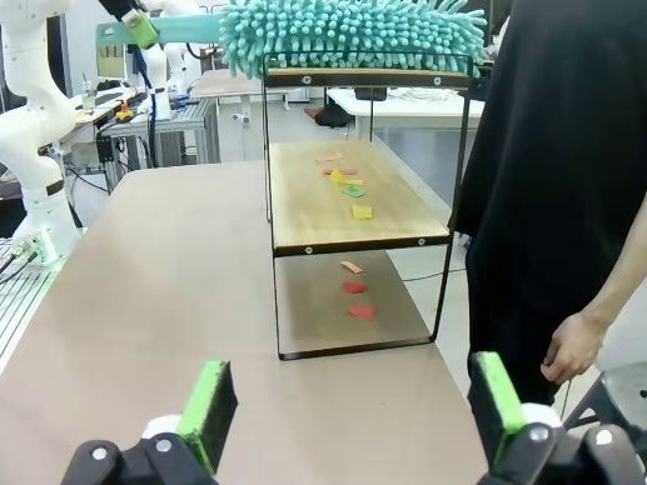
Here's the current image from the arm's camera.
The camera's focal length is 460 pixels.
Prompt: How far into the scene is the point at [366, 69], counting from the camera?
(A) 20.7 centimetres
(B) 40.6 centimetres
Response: B

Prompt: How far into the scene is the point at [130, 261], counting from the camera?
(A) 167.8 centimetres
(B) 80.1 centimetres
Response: B

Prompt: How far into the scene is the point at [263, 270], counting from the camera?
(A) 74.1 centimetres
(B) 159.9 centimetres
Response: A

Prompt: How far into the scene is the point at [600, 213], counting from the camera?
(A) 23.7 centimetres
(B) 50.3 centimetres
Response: B

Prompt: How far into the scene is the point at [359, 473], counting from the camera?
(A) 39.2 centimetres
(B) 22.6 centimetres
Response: A

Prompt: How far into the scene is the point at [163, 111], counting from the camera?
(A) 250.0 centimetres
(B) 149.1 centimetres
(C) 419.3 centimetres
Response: A

